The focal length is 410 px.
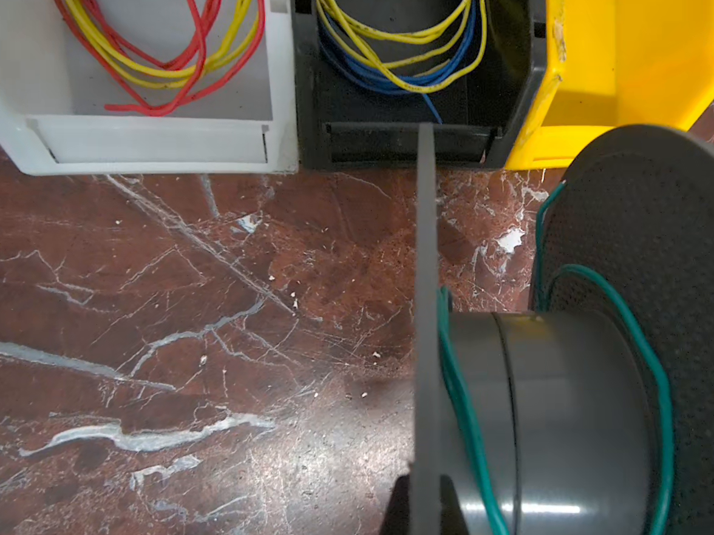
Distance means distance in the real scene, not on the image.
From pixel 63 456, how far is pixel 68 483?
1.5 cm

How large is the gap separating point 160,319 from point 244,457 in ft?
0.302

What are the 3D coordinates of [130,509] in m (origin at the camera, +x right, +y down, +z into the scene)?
(-0.126, 0.130, 0.260)

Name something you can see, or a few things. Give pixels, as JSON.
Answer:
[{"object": "green wire", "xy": [660, 384]}, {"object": "grey spool", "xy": [558, 428]}]

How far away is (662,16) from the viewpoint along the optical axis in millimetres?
237

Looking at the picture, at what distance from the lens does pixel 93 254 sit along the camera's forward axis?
24.8 centimetres

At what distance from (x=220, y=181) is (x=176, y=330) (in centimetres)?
8.4

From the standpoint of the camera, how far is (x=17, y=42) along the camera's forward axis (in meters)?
0.200

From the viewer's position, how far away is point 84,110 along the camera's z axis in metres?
0.239

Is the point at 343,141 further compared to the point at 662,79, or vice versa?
the point at 662,79

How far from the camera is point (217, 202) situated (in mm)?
253

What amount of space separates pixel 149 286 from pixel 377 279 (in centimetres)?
12.9

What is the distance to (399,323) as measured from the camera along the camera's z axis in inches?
10.70

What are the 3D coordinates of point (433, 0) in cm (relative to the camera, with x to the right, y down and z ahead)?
(5.0, -15.8, 25.4)

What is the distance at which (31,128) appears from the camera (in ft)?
0.652

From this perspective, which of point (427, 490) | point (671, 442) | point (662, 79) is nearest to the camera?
point (427, 490)

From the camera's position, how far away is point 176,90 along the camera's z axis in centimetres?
24.1

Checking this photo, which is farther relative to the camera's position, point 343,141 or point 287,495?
point 287,495
